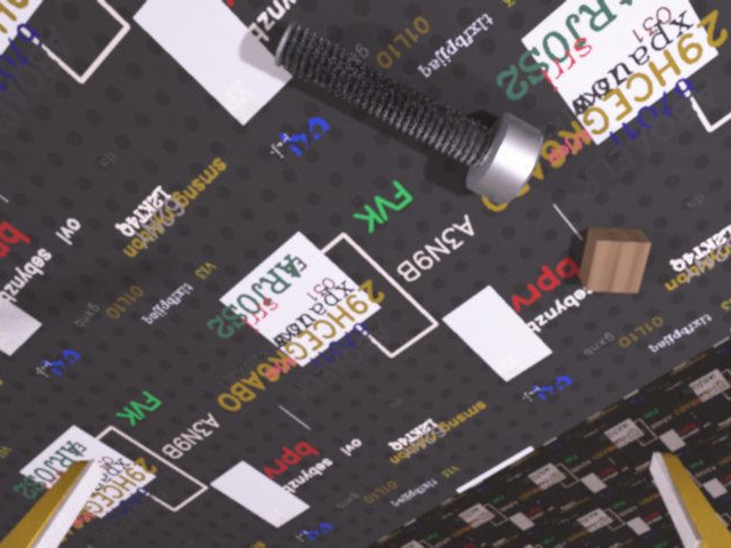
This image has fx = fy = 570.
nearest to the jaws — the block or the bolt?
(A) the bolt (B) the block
A
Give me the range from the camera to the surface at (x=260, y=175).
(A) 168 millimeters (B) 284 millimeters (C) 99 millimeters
B
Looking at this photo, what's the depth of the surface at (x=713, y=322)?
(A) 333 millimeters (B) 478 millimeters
A
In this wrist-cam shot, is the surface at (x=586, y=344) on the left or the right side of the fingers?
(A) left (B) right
B
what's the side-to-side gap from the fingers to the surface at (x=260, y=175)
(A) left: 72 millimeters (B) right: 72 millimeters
A
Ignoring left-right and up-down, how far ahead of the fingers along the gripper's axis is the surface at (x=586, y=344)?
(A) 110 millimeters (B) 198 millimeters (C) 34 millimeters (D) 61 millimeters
B
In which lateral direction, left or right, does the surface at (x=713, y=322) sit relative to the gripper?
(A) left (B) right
B
